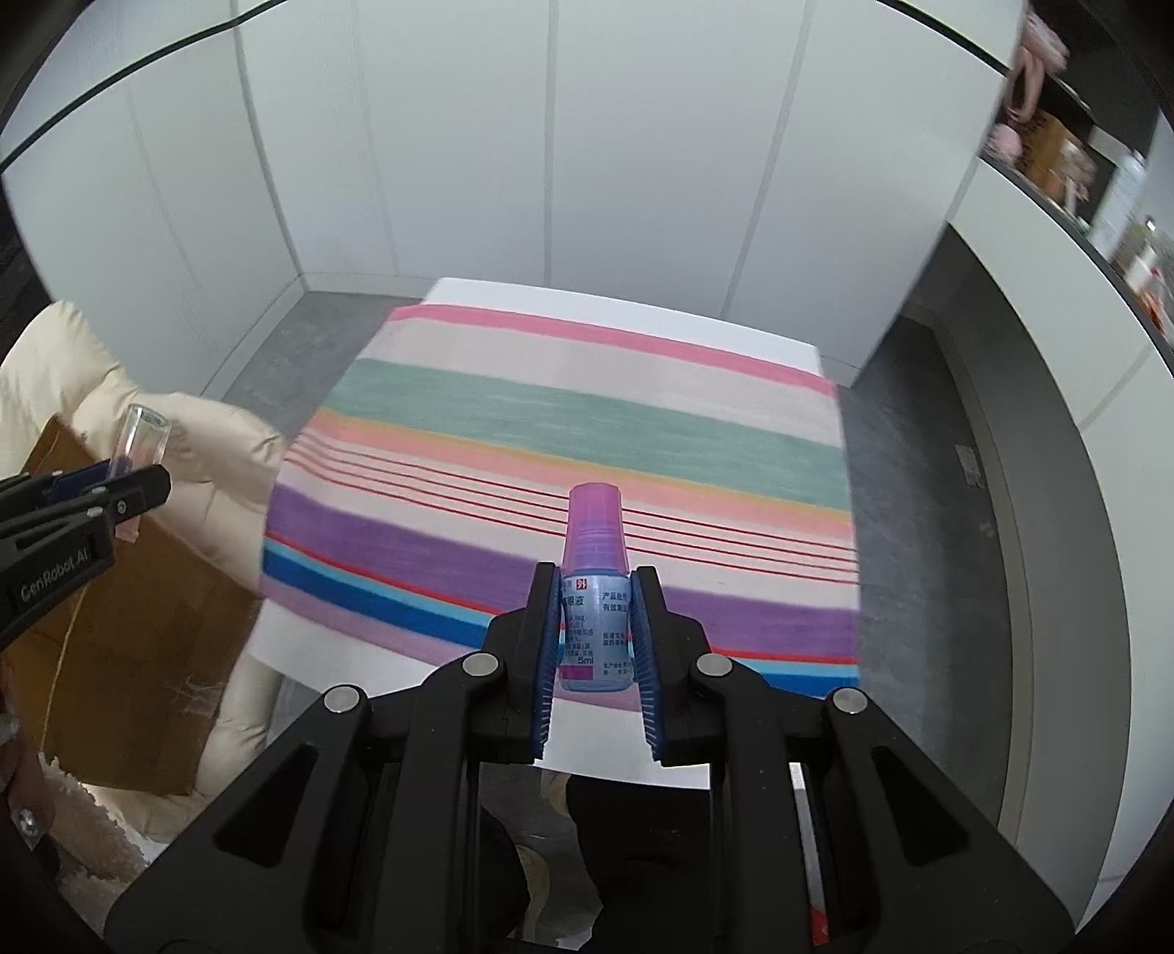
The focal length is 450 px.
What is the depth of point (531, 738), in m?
0.065
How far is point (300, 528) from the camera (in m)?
0.372
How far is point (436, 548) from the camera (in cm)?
38.4
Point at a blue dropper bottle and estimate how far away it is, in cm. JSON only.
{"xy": [593, 594], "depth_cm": 11.0}
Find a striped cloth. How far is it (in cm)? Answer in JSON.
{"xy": [573, 455], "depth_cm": 44.6}
